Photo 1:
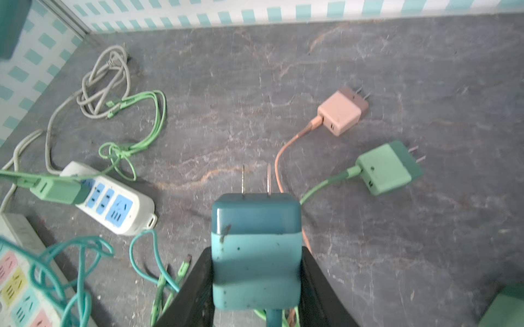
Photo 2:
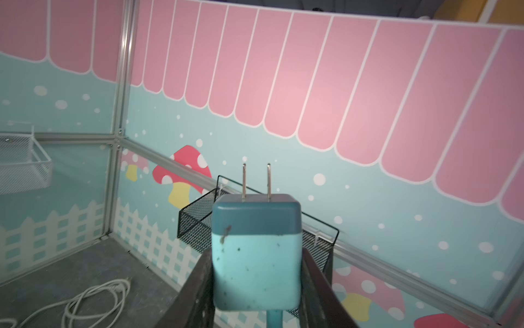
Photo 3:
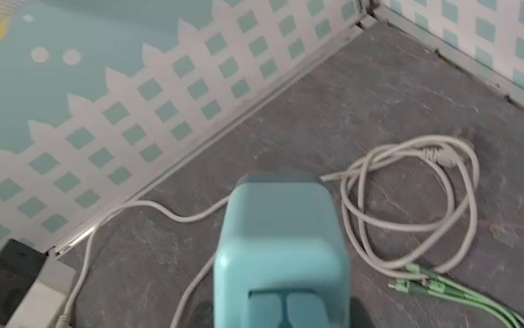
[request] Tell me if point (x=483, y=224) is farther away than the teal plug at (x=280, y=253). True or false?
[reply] true
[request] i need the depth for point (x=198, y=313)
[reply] 10 cm
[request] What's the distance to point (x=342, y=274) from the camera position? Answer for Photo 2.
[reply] 49 cm
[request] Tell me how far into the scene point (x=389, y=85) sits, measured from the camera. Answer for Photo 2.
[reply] 42 cm
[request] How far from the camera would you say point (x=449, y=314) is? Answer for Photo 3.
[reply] 41 cm
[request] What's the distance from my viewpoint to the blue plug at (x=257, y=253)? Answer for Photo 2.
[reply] 8 cm
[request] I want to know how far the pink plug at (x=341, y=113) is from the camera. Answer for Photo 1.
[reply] 22 cm
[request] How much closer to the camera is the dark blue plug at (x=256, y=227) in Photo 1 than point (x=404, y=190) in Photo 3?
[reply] 41 cm
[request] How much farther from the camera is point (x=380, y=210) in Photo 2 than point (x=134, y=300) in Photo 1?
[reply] 21 cm
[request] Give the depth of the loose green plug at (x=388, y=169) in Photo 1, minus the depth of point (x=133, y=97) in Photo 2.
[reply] -56 cm
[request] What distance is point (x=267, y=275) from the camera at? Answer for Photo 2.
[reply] 8 cm
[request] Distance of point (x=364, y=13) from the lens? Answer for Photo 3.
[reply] 71 cm
